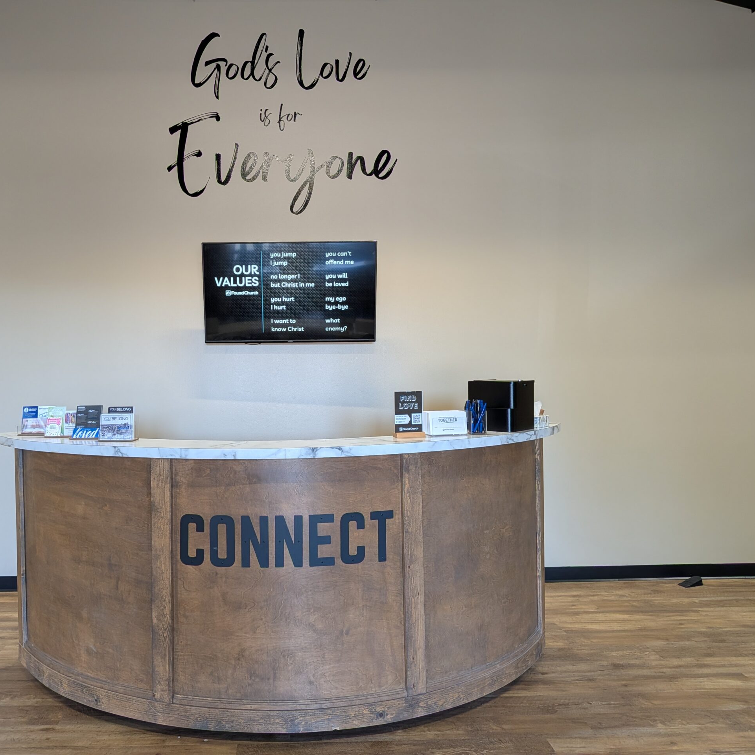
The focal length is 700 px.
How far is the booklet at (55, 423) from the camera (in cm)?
322.0
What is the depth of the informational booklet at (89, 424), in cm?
309.6
